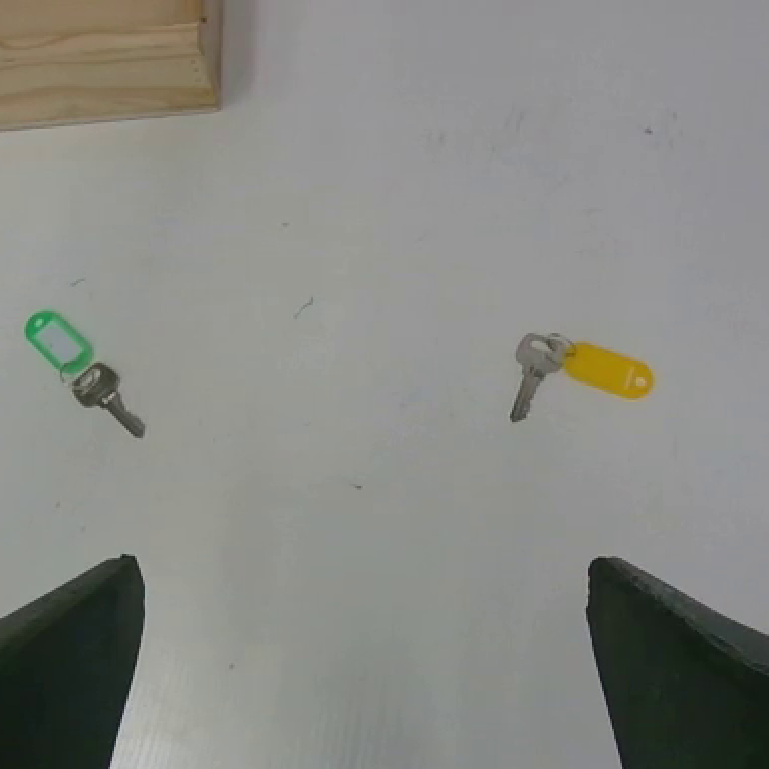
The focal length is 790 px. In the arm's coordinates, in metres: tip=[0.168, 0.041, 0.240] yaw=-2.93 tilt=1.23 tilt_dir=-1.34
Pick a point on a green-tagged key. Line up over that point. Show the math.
Green-tagged key: at (49, 332)
Going straight down, the gripper lands at: (401, 684)
Offset right in the picture ≈ -0.197 m
Offset up in the picture ≈ 0.196 m
Picture right, in the arm's axes = (cos(yaw), sin(yaw)) = (cos(-2.93), sin(-2.93)) = (-0.978, -0.210)
Picture up, in the arm's axes = (-sin(yaw), cos(yaw)) = (0.210, -0.978)
Move = offset right * picture right + offset up * picture up = -0.197 * (-0.978, -0.210) + 0.196 * (0.210, -0.978) = (0.234, -0.150) m
New position = tip + move = (0.168, 0.041) + (0.234, -0.150) = (0.402, -0.109) m
Distance to move = sqrt(0.234^2 + (-0.150)^2) = 0.278 m
Lined up before moving (within 0.02 m)? 0.278 >= 0.02, so no
